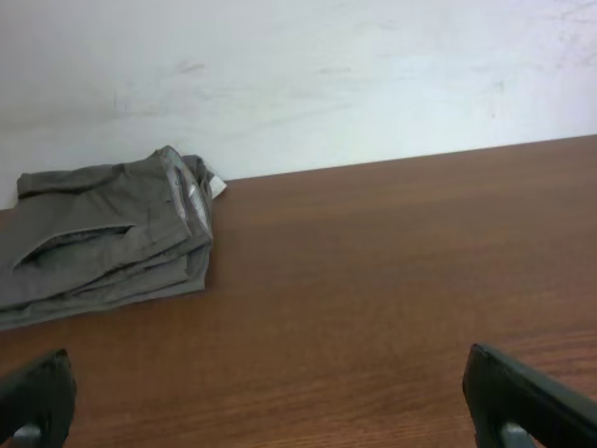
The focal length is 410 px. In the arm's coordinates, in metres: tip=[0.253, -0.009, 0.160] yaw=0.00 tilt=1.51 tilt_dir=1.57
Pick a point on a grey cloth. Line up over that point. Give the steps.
Grey cloth: at (98, 248)
Where the gripper would land: below the image
Error right in the image ≈ -0.190 m
Error up in the image ≈ 0.283 m
Image right, in the arm's axes = (cos(yaw), sin(yaw)) = (cos(0.00), sin(0.00)) = (1.000, 0.000)
Image up, in the arm's axes = (-sin(yaw), cos(yaw)) = (0.000, 1.000)
Move = error right × image right + error up × image up = -0.190 × (1.000, 0.000) + 0.283 × (0.000, 1.000) = (-0.190, 0.283) m
Target = tip + move = (0.253, -0.009) + (-0.190, 0.283) = (0.063, 0.274) m
Distance to move = √((-0.190)² + 0.283²) = 0.341 m
Lined up to begin with (within 0.02 m)? 0.341 ≥ 0.02, so no
